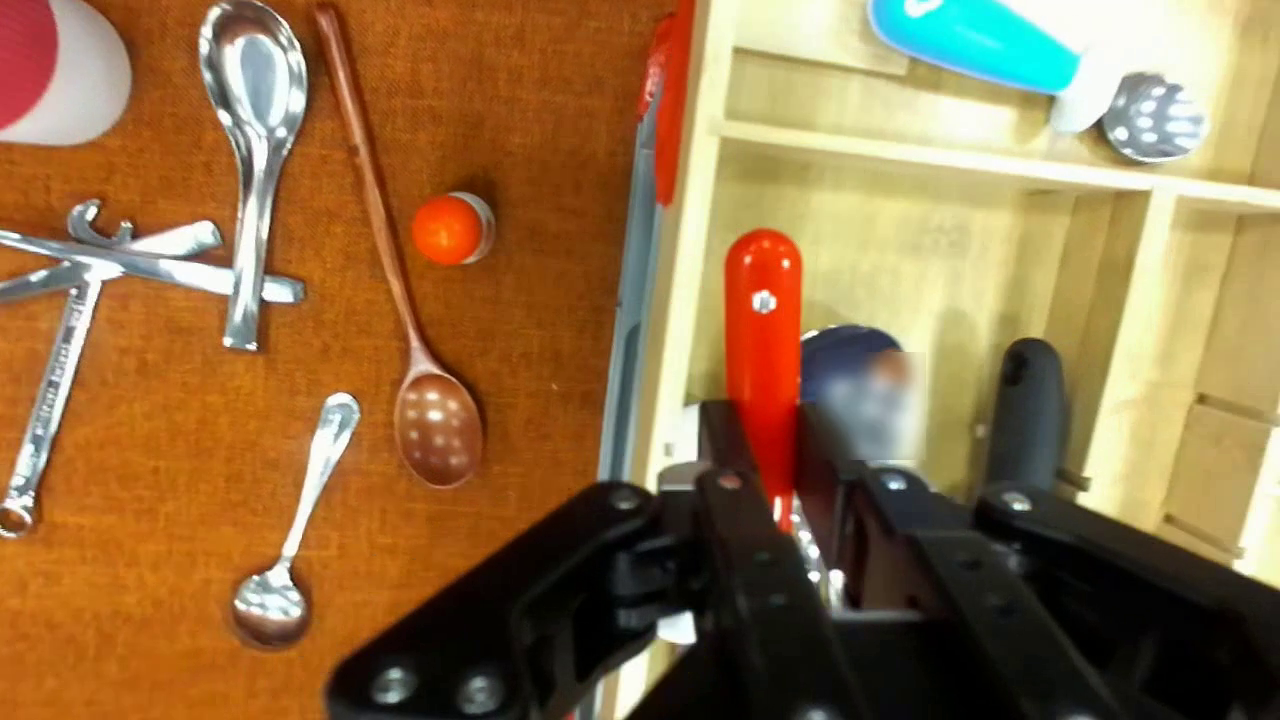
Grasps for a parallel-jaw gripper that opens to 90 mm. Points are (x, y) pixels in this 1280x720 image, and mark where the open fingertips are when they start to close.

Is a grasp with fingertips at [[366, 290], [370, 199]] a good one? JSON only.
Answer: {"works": false, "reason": "misses"}

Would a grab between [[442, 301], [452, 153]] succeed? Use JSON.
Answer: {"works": true}

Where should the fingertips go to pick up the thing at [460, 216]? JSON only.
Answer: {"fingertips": [[451, 172], [456, 284]]}

